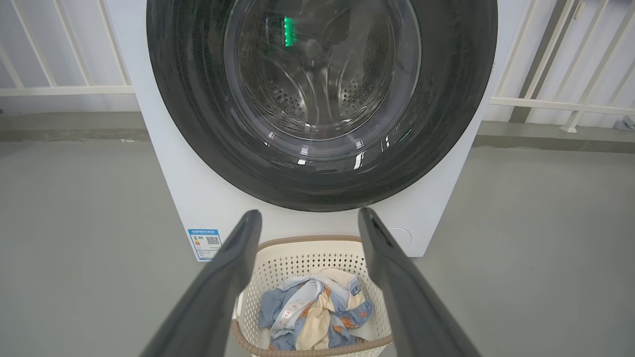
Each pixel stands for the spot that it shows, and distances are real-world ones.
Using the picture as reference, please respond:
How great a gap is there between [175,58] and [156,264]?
512mm

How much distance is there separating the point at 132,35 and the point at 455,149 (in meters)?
0.553

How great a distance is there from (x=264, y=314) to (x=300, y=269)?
11.8 cm

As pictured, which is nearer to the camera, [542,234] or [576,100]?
[542,234]

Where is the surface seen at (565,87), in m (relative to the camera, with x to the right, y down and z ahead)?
(1.224, -0.425, 1.139)

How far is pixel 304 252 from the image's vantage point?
20.87 inches

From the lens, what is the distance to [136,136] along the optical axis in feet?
3.453

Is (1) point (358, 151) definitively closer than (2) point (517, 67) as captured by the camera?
Yes

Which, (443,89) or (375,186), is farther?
(375,186)

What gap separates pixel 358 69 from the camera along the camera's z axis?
40.7 cm

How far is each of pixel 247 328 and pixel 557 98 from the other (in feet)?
5.492

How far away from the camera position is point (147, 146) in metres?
1.051

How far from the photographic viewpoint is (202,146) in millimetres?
394

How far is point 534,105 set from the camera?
3.996 feet

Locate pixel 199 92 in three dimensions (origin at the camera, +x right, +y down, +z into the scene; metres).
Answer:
(-0.175, -0.119, 0.359)

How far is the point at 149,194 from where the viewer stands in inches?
31.59

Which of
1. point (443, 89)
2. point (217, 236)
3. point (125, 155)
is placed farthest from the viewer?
point (125, 155)

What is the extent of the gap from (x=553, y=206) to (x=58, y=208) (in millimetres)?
1669

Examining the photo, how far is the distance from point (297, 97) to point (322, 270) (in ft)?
1.217

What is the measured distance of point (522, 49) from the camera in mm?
1120

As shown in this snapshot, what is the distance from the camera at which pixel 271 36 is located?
1.219 ft

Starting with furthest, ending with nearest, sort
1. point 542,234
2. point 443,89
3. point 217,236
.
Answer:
point 542,234 > point 217,236 > point 443,89

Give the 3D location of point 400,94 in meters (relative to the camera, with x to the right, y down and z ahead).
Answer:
(0.137, -0.129, 0.401)
